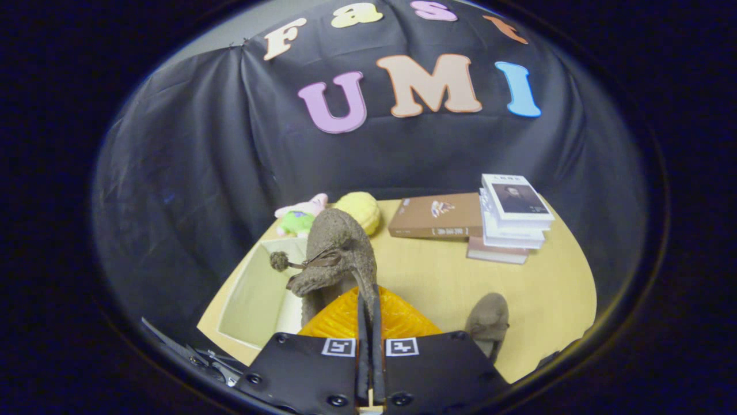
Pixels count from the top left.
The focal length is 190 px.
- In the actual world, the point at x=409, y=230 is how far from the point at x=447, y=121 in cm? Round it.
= 54
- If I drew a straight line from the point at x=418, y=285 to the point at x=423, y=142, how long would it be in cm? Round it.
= 63
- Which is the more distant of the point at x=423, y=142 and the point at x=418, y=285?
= point at x=423, y=142
